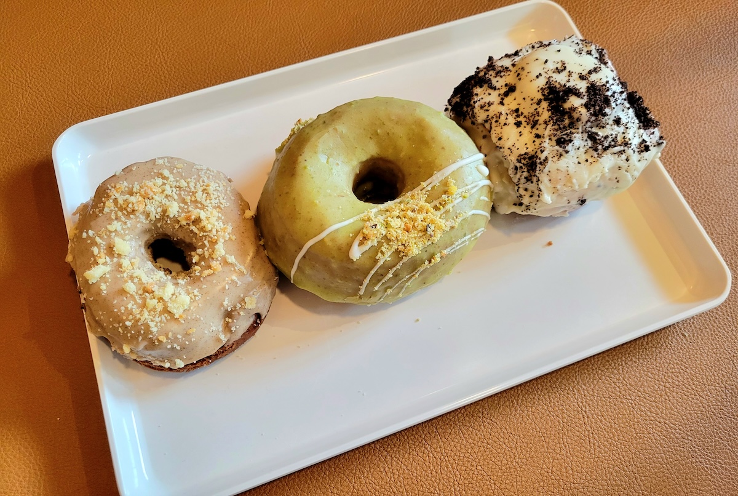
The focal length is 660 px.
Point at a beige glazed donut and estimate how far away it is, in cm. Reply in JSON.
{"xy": [162, 292], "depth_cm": 25.3}
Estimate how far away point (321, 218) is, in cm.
25.3
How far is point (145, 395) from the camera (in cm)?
27.4
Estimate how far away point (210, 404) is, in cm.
27.4
